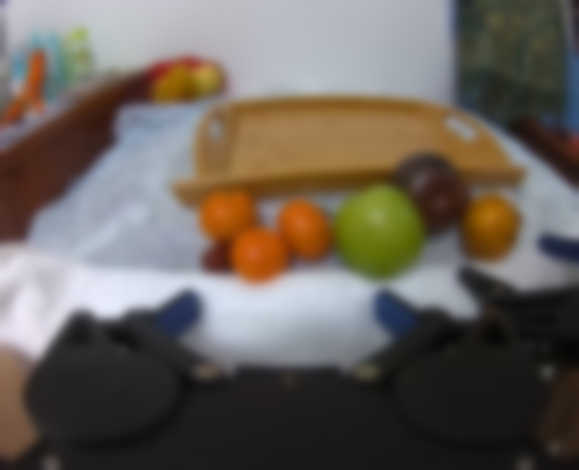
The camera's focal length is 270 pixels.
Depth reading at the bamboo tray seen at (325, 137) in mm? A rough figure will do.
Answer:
305
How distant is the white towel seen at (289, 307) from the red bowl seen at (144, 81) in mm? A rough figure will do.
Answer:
625
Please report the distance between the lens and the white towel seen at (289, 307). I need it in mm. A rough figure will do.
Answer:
144
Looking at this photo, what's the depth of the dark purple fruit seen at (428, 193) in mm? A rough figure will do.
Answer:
168
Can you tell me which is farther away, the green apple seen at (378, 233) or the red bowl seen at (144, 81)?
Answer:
red bowl
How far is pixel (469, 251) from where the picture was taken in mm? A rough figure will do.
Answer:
173
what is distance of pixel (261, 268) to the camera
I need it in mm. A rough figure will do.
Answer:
155
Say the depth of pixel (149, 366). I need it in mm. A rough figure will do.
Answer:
56
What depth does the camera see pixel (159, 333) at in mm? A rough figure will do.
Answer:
75
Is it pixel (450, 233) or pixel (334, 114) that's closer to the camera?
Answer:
pixel (450, 233)
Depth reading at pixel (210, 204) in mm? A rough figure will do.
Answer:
176
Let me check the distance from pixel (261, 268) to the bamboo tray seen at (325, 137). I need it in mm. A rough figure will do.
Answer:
207
